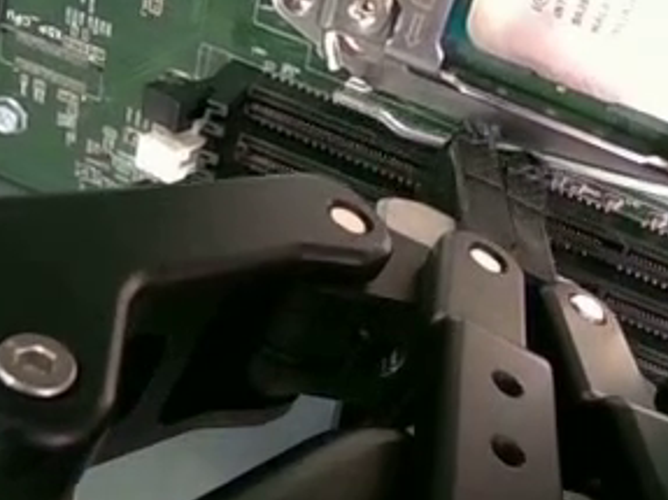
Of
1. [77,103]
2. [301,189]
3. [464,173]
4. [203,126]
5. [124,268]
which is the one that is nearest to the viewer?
[124,268]

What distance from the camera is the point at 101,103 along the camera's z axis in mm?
180

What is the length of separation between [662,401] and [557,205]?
0.05 metres

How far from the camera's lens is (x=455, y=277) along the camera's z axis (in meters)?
0.11

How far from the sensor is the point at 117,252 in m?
0.09

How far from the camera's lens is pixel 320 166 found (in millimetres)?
165

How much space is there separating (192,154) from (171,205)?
6.4cm

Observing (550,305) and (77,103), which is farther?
(77,103)

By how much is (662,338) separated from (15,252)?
4.77 inches

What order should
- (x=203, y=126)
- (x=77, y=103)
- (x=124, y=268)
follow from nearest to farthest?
(x=124, y=268), (x=203, y=126), (x=77, y=103)

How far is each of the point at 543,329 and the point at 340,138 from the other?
59mm

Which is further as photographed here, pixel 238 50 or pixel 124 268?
pixel 238 50

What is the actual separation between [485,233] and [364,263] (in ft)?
0.09

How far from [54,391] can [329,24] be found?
93 millimetres

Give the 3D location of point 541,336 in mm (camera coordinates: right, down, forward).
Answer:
(26, 11, 116)

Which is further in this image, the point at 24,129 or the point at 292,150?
the point at 24,129

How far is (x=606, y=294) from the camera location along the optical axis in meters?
0.16

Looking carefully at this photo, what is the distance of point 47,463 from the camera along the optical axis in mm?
70

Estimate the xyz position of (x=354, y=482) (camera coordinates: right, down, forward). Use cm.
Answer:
(0.2, 2.0, 8.0)

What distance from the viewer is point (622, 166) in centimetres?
14.9

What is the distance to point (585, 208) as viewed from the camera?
15.7cm

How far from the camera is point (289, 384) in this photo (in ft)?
0.37

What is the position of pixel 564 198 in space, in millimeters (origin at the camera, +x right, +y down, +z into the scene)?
(40, -9, 157)
